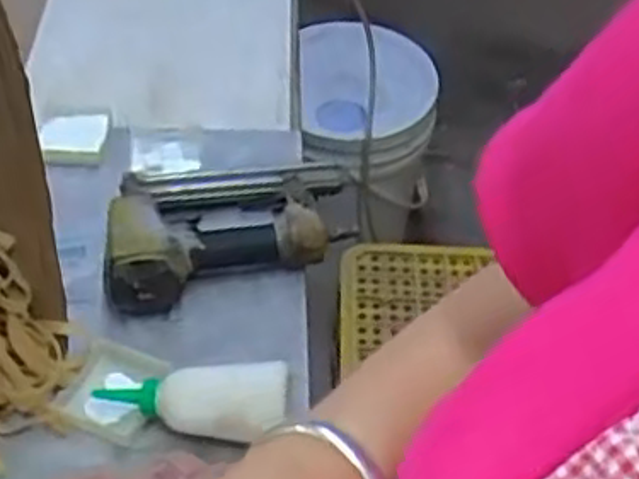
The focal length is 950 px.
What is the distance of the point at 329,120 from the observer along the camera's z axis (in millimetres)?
1541

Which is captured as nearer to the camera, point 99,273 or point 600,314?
point 600,314

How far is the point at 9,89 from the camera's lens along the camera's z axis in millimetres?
605

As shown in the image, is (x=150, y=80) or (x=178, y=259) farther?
(x=150, y=80)

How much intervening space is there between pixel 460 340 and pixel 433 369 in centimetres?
1.8

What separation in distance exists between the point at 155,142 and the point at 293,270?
0.22 metres

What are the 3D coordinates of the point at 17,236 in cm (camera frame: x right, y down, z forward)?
(-22.5, -0.3, 71.5)

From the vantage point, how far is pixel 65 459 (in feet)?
2.42

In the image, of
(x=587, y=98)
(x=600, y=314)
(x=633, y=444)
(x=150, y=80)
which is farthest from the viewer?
(x=150, y=80)

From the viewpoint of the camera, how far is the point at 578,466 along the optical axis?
20.2cm

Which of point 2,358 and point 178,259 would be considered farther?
point 178,259

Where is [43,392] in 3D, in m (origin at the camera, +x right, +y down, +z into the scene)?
(-0.217, 0.121, 0.751)

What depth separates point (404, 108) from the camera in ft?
4.80

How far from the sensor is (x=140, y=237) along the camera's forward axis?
0.80 meters

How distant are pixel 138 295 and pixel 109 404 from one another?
0.322ft

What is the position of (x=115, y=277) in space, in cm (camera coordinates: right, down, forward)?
(-16.9, 3.1, 78.8)

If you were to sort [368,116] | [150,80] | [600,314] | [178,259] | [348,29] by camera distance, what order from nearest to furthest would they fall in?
[600,314]
[178,259]
[150,80]
[368,116]
[348,29]

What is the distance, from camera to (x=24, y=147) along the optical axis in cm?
64.9

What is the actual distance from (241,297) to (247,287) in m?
0.01

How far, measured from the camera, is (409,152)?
152.7 centimetres

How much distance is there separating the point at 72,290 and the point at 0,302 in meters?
0.12

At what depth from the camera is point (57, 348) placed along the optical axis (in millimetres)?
775

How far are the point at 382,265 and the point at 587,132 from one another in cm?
110.0
